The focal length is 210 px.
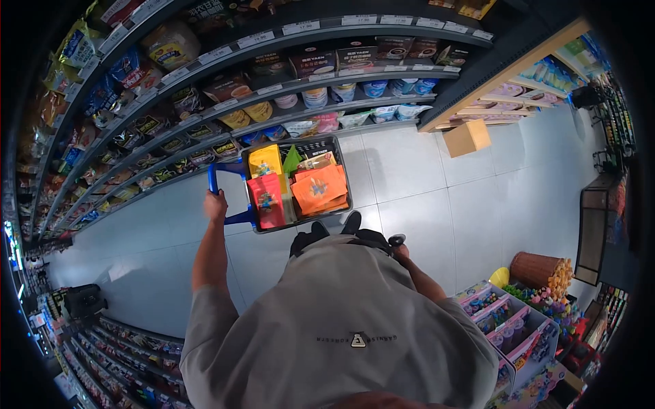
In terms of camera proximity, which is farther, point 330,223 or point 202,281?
point 330,223

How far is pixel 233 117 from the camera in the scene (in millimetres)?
867

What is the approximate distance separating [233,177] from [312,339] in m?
0.79

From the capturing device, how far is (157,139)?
70.8 centimetres

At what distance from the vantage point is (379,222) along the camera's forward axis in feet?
4.72

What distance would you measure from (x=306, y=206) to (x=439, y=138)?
1.15 meters

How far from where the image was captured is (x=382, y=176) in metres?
1.41

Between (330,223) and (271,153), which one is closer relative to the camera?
(271,153)

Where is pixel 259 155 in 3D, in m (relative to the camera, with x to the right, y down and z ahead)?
(-0.273, -0.219, 0.877)

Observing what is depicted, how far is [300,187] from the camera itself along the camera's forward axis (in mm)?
928

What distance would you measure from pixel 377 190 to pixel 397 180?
170 mm

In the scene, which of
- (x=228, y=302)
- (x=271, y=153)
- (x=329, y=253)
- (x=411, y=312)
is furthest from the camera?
(x=271, y=153)

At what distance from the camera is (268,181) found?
0.84 meters

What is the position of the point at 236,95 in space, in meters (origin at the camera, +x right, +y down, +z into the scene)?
(-0.328, -0.423, 0.680)

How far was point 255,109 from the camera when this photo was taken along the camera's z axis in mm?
868

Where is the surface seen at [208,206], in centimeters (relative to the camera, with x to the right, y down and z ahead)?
(-36.1, 0.6, 60.0)

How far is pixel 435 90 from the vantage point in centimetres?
91.8

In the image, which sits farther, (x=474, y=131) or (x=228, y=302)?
(x=474, y=131)

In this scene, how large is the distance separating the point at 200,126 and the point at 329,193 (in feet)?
2.32

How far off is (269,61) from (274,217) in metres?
0.61

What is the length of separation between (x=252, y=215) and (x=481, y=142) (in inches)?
56.37

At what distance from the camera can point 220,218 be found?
1.865 feet

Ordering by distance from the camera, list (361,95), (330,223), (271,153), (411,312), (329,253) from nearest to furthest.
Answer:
(411,312) < (329,253) < (271,153) < (361,95) < (330,223)
